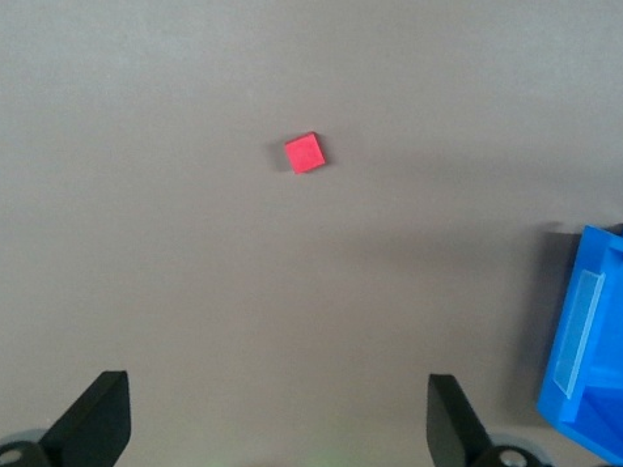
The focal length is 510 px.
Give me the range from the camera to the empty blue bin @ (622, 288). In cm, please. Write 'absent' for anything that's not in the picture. Maybe 59.5 cm.
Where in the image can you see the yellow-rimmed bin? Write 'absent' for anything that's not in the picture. absent
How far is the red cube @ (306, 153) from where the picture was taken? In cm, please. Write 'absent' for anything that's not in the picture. I'd say 56.8 cm.
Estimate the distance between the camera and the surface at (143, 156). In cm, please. Somewhere near 57.5 cm.
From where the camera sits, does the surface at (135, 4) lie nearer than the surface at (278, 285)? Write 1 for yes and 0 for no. 1
